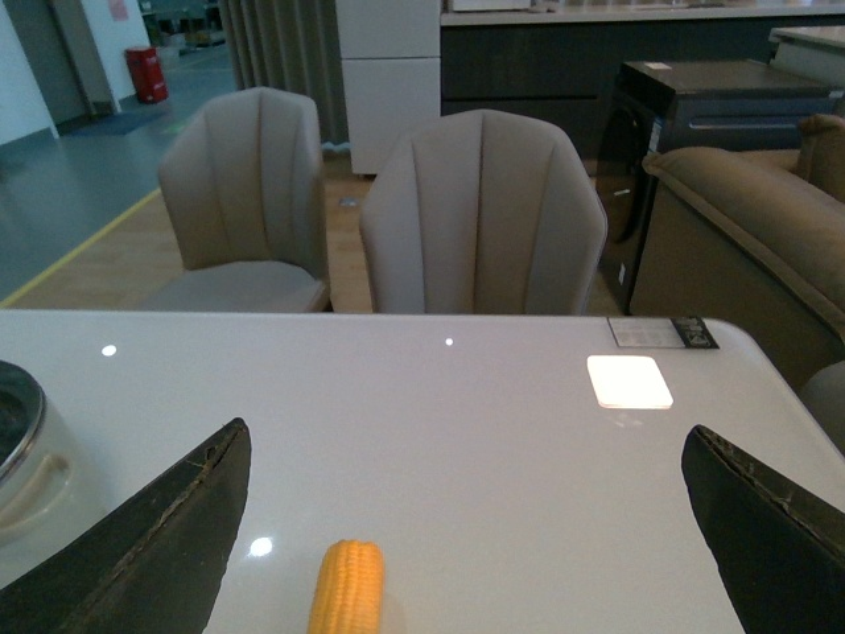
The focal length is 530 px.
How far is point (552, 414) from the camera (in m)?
0.614
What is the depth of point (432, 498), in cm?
50.9
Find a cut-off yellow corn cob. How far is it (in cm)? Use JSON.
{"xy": [350, 581], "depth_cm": 36.7}
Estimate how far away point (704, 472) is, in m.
0.093
